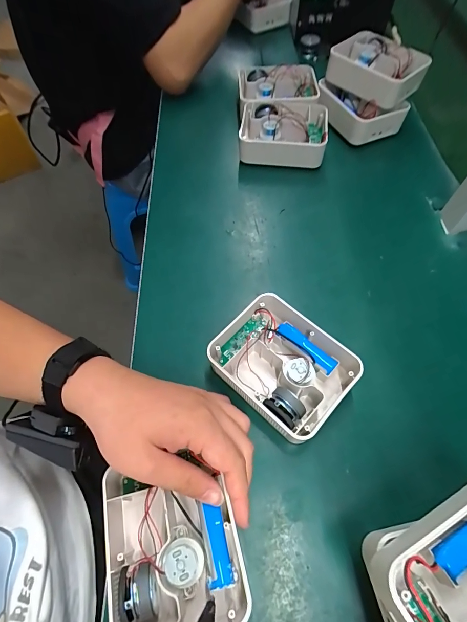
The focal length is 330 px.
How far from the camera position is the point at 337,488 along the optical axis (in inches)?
11.85

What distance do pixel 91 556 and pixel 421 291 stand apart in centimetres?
48.4

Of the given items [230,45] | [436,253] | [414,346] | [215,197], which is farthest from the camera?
[230,45]

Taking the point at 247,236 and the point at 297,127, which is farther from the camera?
the point at 297,127

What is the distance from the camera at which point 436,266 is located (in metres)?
0.42

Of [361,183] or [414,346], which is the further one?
[361,183]

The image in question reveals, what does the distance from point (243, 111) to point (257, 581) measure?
1.920 ft

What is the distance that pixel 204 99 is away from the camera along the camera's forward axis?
0.61 metres

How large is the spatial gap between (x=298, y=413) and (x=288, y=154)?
0.38m

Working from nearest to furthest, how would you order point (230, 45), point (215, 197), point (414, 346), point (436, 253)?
point (414, 346) < point (436, 253) < point (215, 197) < point (230, 45)

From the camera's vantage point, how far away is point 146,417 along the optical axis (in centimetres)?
25.8

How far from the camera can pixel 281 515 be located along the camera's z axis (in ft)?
0.97

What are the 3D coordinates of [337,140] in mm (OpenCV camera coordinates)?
(165, -271, 526)

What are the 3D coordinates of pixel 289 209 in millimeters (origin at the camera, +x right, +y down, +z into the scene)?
(79, -143, 468)

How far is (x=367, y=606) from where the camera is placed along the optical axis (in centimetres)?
26.2

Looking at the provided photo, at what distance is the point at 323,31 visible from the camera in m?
0.67

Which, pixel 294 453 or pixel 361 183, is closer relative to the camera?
pixel 294 453

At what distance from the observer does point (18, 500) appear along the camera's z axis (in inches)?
11.95

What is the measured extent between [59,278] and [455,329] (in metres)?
1.40

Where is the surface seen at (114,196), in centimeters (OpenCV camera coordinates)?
(-32.3, -31.3, 90.2)

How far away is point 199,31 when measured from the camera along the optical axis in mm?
573

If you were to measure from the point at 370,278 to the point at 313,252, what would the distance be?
78 millimetres

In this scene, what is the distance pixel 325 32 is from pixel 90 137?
53.8 centimetres
